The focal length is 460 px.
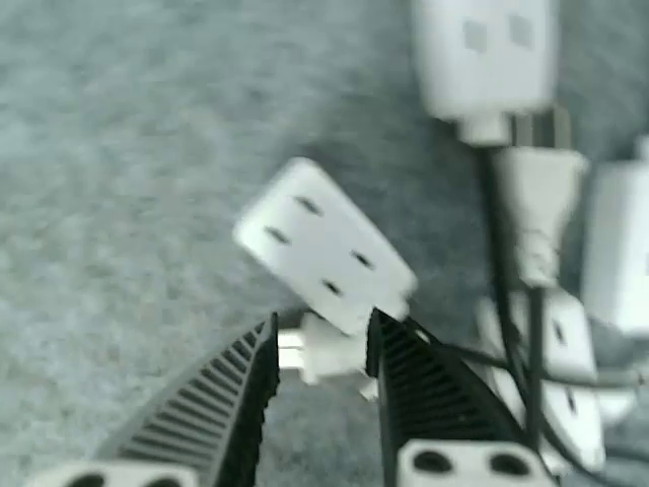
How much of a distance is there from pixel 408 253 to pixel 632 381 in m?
0.08

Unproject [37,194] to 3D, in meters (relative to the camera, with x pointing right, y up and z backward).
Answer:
(-0.077, 0.013, -0.129)

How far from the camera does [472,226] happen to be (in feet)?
0.46

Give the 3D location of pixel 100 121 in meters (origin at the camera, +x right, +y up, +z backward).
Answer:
(-0.056, 0.032, -0.122)

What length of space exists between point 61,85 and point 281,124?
57 mm

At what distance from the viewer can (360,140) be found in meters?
0.13

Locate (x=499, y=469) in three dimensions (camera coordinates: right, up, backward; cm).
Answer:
(2.9, -3.5, -7.2)

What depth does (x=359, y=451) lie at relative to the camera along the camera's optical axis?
16.6 centimetres

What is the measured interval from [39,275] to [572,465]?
0.580 ft

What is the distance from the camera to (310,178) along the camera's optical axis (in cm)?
11.1

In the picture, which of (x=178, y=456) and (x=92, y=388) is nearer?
(x=178, y=456)

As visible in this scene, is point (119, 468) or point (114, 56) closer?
point (119, 468)

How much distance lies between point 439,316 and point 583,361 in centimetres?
4.3

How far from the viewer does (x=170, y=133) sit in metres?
0.12

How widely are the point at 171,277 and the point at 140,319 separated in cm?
1.9

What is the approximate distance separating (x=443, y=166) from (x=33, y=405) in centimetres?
16.3

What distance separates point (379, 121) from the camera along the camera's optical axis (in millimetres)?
126

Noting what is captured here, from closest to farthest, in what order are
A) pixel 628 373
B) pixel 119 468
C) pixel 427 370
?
pixel 119 468 → pixel 427 370 → pixel 628 373

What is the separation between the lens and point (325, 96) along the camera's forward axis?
0.12 m

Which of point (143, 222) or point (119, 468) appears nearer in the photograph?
point (119, 468)

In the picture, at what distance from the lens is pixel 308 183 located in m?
0.11

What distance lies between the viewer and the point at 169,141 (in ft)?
0.41

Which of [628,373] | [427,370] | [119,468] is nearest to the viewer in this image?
[119,468]
